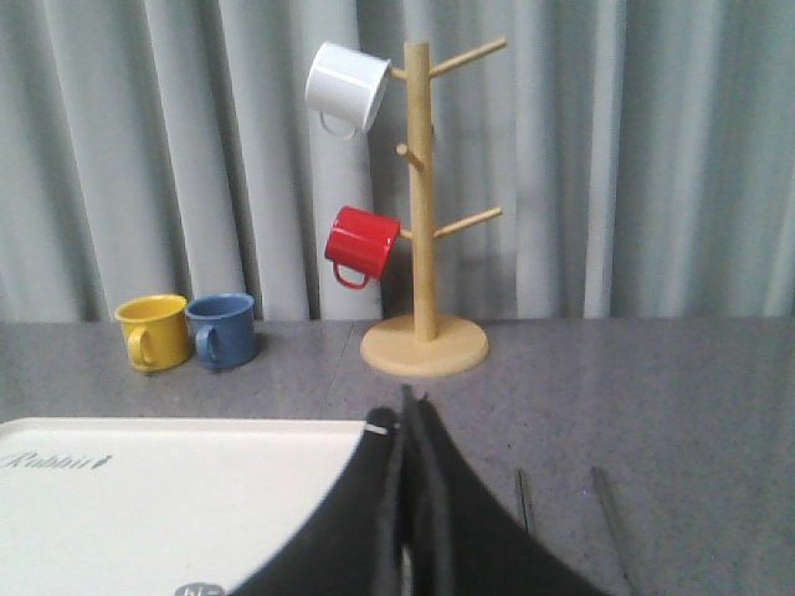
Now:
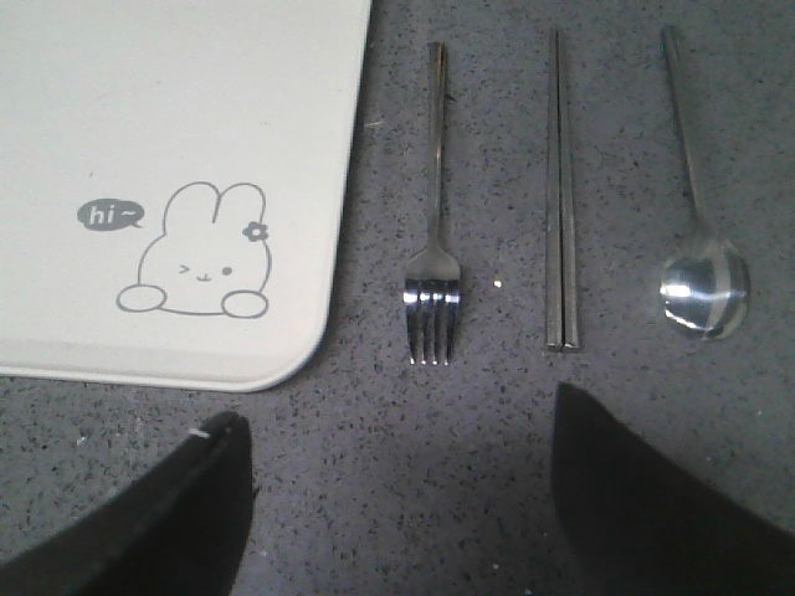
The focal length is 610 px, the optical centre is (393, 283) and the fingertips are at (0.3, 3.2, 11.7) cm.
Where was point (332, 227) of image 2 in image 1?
out of view
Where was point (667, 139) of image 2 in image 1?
[606, 539]
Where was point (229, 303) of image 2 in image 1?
out of view
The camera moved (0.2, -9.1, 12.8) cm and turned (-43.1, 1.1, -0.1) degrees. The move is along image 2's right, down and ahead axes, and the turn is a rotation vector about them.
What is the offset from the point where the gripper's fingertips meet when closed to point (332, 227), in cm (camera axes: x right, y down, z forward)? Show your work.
Same point in image 1: out of view, so can't triangulate
Estimated depth ≈ 27.5 cm
Right of the camera = (x - centre x) · depth / focal length = (332 - 393) · 27.5 / 610 = -2.8 cm
Down from the camera = (y - centre y) · depth / focal length = (227 - 283) · 27.5 / 610 = -2.5 cm
Offset = (right, down, depth) - fingertips = (-2.8, -2.5, 27.5) - (0.3, 3.2, 11.7) = (-3.1, -5.7, 15.8) cm
Would closing now pinch that exact spot? no
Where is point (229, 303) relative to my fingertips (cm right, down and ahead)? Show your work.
Same point in image 1: out of view, so can't triangulate
Estimated depth ≈ 27.2 cm
Right of the camera = (x - centre x) · depth / focal length = (229 - 393) · 27.2 / 610 = -7.3 cm
Down from the camera = (y - centre y) · depth / focal length = (303 - 283) · 27.2 / 610 = 0.9 cm
Offset = (right, down, depth) - fingertips = (-7.3, 0.9, 27.2) - (0.3, 3.2, 11.7) = (-7.6, -2.3, 15.5) cm
Would closing now pinch that exact spot? no
